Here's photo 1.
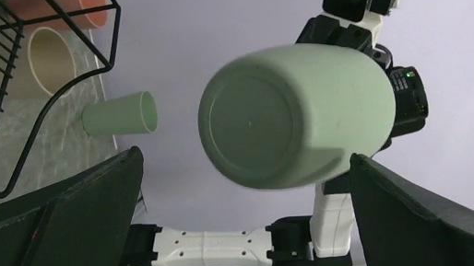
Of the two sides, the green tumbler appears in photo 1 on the left.
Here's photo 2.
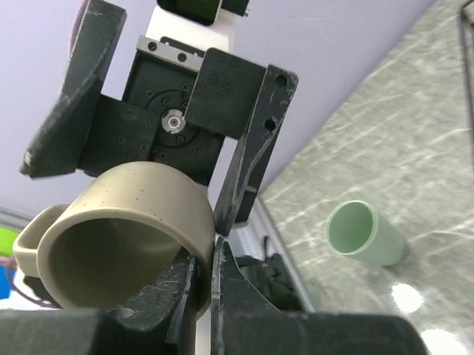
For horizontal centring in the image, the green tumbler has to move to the left.
